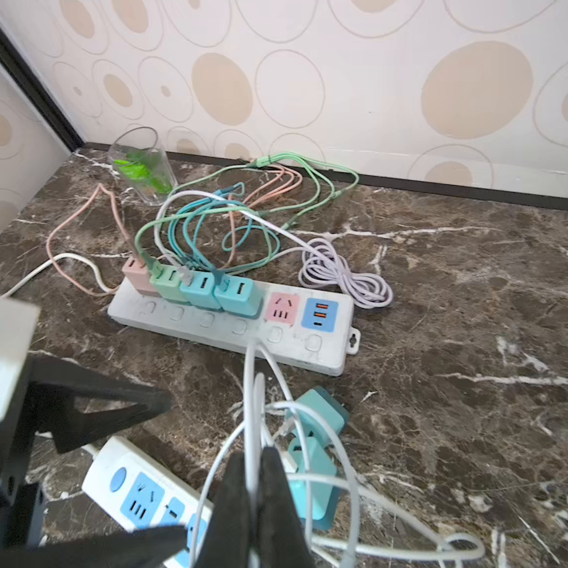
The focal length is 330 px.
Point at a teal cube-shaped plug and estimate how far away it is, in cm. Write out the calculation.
Location: (237, 292)
Edges: (215, 289), (261, 301)
Apparent span = √((261 − 215)² + (301 − 289)²) = 48 px
True span ≈ 5.1 cm
Depth = focal length × true span / apparent span = 330 × 5.1 / 48 = 35.1 cm
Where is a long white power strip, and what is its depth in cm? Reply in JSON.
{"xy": [302, 321], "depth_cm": 35.2}
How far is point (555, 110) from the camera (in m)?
0.347
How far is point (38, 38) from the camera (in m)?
0.581
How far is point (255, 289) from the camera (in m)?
0.343
